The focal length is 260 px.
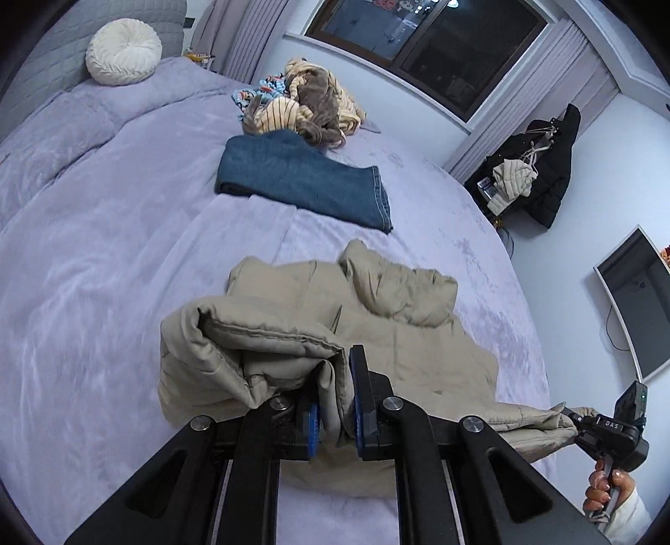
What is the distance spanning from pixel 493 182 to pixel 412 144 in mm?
656

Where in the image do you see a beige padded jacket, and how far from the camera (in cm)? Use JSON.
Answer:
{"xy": [397, 336], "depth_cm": 38.6}

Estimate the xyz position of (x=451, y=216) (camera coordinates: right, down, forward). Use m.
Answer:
(0.435, -0.257, 0.896)

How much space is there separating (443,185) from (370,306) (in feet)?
3.240

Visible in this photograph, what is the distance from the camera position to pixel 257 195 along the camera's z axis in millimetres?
475

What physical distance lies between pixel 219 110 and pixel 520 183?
1.721 metres

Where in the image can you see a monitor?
(641, 302)

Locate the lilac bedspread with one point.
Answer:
(104, 273)

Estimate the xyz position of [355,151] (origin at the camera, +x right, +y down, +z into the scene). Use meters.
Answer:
(0.068, -0.490, 0.872)

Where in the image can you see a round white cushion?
(124, 53)

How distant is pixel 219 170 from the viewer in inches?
17.94

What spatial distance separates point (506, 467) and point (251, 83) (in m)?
2.027

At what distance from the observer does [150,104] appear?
557mm

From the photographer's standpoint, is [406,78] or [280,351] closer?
[280,351]

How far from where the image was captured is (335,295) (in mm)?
385

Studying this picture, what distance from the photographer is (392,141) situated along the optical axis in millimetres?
1214

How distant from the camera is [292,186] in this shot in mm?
521

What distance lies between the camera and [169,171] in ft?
1.295

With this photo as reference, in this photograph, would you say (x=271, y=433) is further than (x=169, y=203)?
No

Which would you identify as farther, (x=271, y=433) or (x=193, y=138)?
(x=193, y=138)

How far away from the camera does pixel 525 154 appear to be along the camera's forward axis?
1.267m
